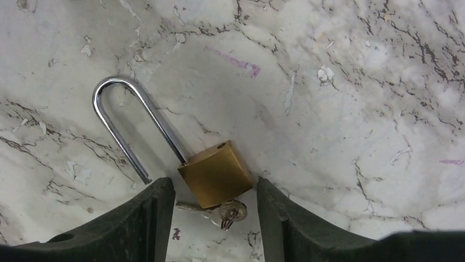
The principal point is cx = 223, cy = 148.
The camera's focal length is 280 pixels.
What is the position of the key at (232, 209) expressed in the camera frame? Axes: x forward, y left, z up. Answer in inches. (6.1, -0.2, -1.3)
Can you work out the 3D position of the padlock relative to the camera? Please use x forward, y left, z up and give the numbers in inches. (5.5, 0.2, -0.5)
